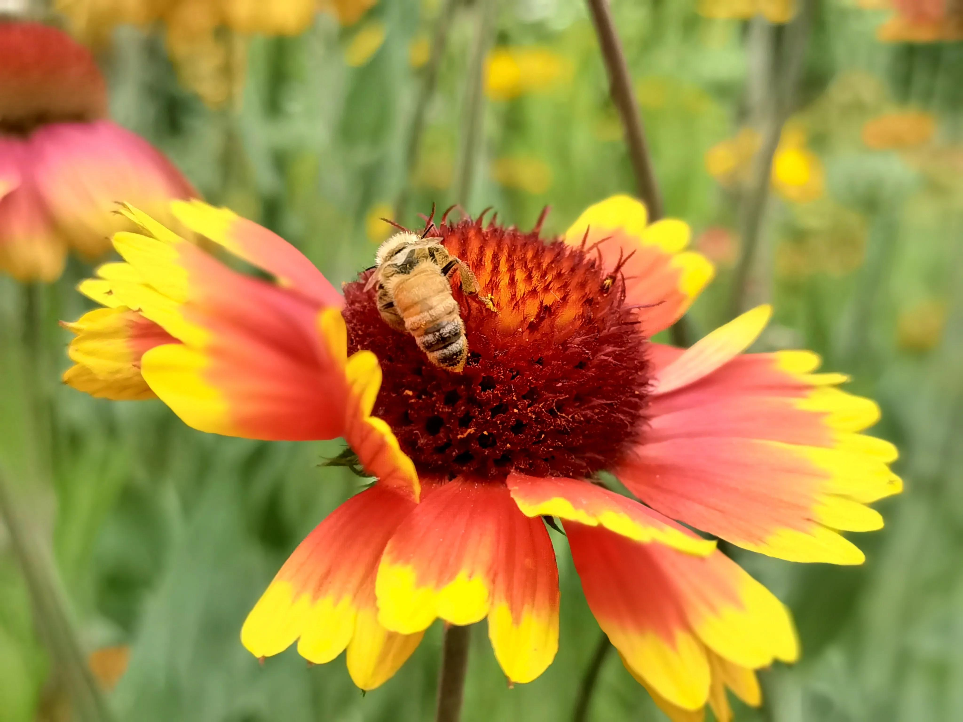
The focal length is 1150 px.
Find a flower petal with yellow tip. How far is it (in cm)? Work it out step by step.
Location: (764, 456)
Edges: (650, 425), (897, 491)
Span in the image = sqrt((897 - 650)^2 + (491 - 425)^2) = 256 px
Real span ≈ 2.2 cm
Depth = focal length * real span / span in the image = 1150 * 2.2 / 256 = 9.9 cm
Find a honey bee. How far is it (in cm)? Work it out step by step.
Location: (424, 296)
Edges: (393, 236), (461, 369)
Span in the image = sqrt((461 - 393)^2 + (369 - 236)^2) = 149 px
Real span ≈ 1.2 cm
Depth = focal length * real span / span in the image = 1150 * 1.2 / 149 = 9.3 cm
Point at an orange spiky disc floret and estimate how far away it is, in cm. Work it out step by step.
Location: (514, 362)
Edges: (384, 376), (644, 347)
Span in the image = sqrt((644 - 384)^2 + (376 - 347)^2) = 262 px
Real span ≈ 2.3 cm
Depth = focal length * real span / span in the image = 1150 * 2.3 / 262 = 10.1 cm
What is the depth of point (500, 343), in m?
0.099
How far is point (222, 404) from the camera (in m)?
0.083
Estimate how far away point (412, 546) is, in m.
0.085
